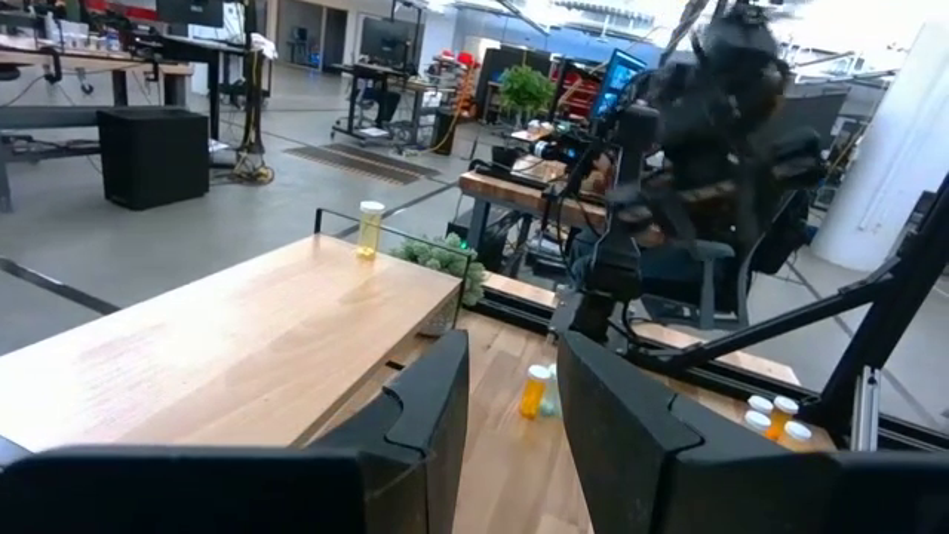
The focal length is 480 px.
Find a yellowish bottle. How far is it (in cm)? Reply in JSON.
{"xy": [371, 217], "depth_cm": 53.9}
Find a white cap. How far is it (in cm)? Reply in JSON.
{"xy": [759, 402], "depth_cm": 60.1}
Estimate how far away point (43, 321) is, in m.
1.820
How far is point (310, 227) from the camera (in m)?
3.214
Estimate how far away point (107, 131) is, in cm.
274.6
